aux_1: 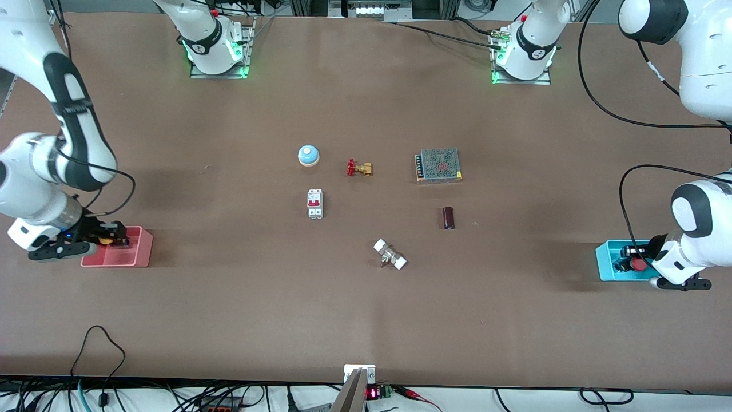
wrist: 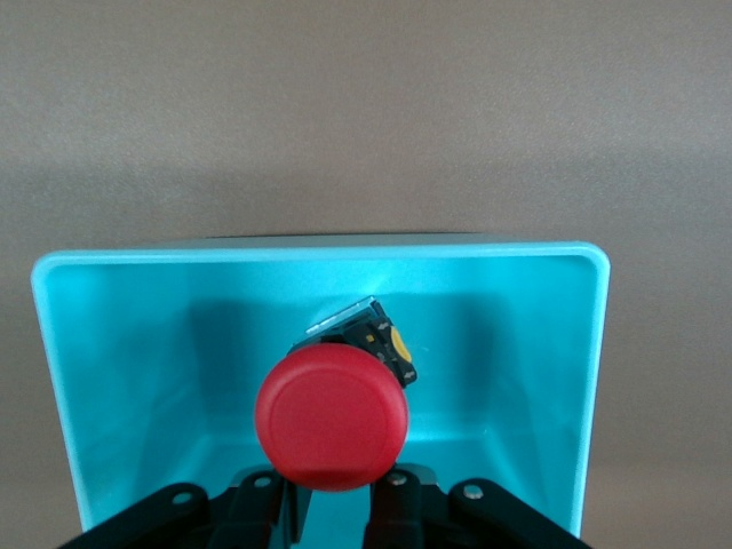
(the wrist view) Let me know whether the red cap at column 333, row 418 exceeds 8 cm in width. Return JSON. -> {"estimate": false}
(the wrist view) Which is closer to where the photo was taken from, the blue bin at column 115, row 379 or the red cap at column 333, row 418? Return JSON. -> {"estimate": "red cap"}
